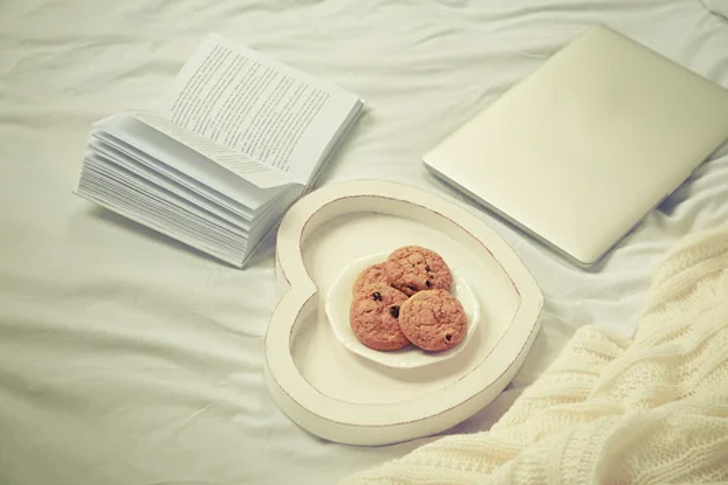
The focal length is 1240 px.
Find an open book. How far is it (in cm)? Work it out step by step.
Position in the image: (220, 150)
Opposite edges: (88, 199), (357, 97)
Size in the image = √((357 - 88)² + (199 - 97)²) = 288 px
Real size ≈ 31.2 cm
Distance from the camera = focal length · real size / size in the image = 1240 · 31.2 / 288 = 134.3 cm
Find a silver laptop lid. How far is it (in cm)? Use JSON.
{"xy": [588, 141], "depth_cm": 144.6}
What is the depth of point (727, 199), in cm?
139.4
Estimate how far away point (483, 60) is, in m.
1.562
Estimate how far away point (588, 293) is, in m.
1.321
